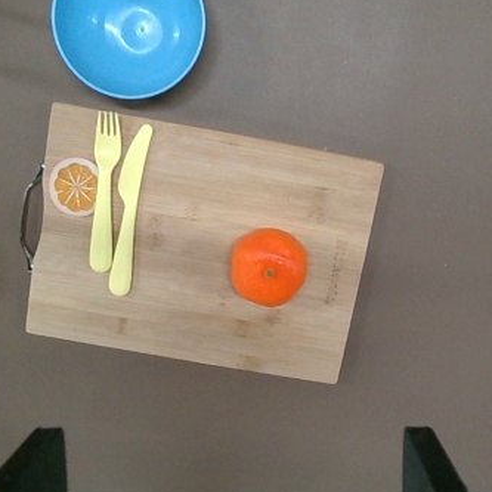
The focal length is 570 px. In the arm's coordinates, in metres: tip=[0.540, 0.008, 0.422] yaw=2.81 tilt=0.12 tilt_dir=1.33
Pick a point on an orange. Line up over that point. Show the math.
Orange: at (271, 265)
Spot straight below the gripper: (257, 200)
Offset right in the image ≈ 0.012 m
Offset up in the image ≈ -0.050 m
Image right, in the arm's axes = (cos(yaw), sin(yaw)) = (cos(2.81), sin(2.81)) = (-0.946, 0.326)
Image up, in the arm's axes = (-sin(yaw), cos(yaw)) = (-0.326, -0.946)
Move = offset right × image right + offset up × image up = 0.012 × (-0.946, 0.326) + (-0.050) × (-0.326, -0.946) = (0.005, 0.051) m
New position = tip + move = (0.540, 0.008) + (0.005, 0.051) = (0.545, 0.059) m
Distance to move = √(0.005² + 0.051²) = 0.051 m
Lined up to begin with (within 0.02 m)? 0.051 ≥ 0.02, so no
